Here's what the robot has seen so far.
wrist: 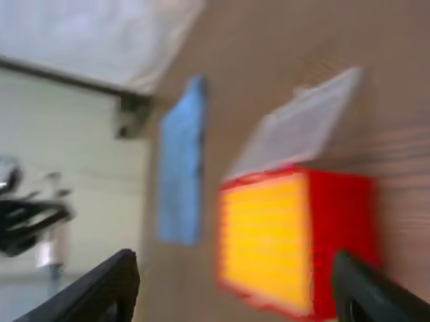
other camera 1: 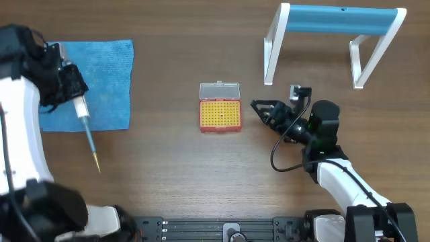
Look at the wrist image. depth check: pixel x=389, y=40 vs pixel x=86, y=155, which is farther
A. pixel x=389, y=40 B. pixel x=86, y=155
B
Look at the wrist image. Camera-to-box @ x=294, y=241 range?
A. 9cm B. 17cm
B
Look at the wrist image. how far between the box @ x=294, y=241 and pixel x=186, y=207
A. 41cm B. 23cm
A
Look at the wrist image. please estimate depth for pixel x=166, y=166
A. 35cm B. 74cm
B
